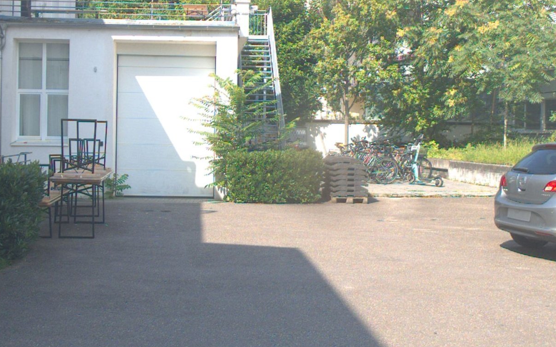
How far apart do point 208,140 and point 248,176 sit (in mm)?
2806

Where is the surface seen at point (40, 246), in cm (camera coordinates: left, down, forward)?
(298, 88, 920)

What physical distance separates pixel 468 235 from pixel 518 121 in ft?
65.9

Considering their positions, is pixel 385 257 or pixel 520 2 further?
pixel 520 2

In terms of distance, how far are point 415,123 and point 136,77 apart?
1144 centimetres

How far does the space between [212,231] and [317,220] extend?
245 cm

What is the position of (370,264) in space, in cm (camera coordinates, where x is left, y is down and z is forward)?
(-107, 99, 870)

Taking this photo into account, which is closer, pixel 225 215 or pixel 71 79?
pixel 225 215

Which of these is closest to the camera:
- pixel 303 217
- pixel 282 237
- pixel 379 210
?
pixel 282 237

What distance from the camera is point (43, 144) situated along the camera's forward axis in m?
17.3

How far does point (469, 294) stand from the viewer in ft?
23.6

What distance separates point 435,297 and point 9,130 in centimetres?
1290

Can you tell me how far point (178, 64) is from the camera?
1823cm

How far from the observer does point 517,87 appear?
2204 centimetres

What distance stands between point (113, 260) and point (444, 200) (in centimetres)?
1067

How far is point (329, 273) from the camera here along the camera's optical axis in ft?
26.4

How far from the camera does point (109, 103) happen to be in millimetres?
17387

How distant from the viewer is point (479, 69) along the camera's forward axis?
27.2 meters

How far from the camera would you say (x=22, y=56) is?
698 inches

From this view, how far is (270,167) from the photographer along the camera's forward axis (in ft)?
51.9

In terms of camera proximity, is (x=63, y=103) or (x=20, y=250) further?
(x=63, y=103)

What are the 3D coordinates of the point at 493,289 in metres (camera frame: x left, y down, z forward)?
(-2.14, 1.09, 7.56)

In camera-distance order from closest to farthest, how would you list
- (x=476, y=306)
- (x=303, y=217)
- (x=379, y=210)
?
(x=476, y=306) < (x=303, y=217) < (x=379, y=210)
